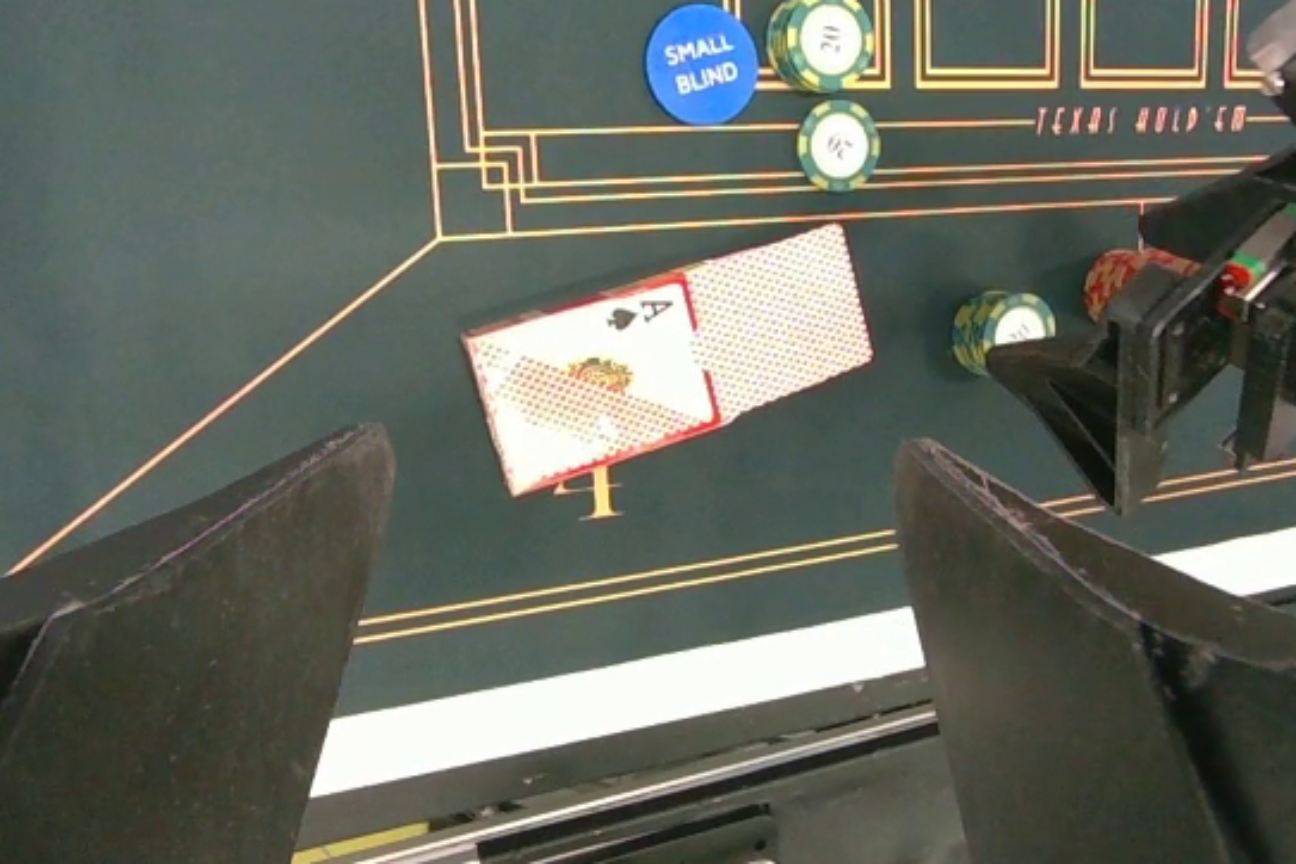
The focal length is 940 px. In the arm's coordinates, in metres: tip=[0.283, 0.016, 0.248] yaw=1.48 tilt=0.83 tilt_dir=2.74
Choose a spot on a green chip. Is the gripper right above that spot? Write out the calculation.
Green chip: at (841, 139)
Spot straight below the gripper: (478, 330)
Gap right in the picture: about 0.160 m
Gap up in the picture: about 0.079 m
Picture right, in the arm's axes = (cos(yaw), sin(yaw)) = (cos(1.48), sin(1.48)) = (0.091, 0.996)
Picture up, in the arm's axes = (-sin(yaw), cos(yaw)) = (-0.996, 0.091)
Move = gap right * picture right + gap up * picture up = 0.160 * (0.091, 0.996) + 0.079 * (-0.996, 0.091) = (-0.064, 0.167) m
Goal = tip + move = (0.283, 0.016) + (-0.064, 0.167) = (0.219, 0.183) m
Length of the move = sqrt((-0.064)^2 + 0.167^2) = 0.179 m
Lined up (within 0.02 m)? 0.179 >= 0.02, so no
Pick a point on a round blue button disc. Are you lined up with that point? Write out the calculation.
Round blue button disc: at (702, 56)
Spot straight below the gripper: (478, 330)
Gap right in the picture: about 0.094 m
Gap up in the picture: about 0.110 m
Picture right, in the arm's axes = (cos(yaw), sin(yaw)) = (cos(1.48), sin(1.48)) = (0.091, 0.996)
Picture up, in the arm's axes = (-sin(yaw), cos(yaw)) = (-0.996, 0.091)
Move = gap right * picture right + gap up * picture up = 0.094 * (0.091, 0.996) + 0.110 * (-0.996, 0.091) = (-0.101, 0.104) m
Goal = tip + move = (0.283, 0.016) + (-0.101, 0.104) = (0.182, 0.120) m
Length of the move = sqrt((-0.101)^2 + 0.104^2) = 0.145 m
Lined up (within 0.02 m)? 0.145 >= 0.02, so no
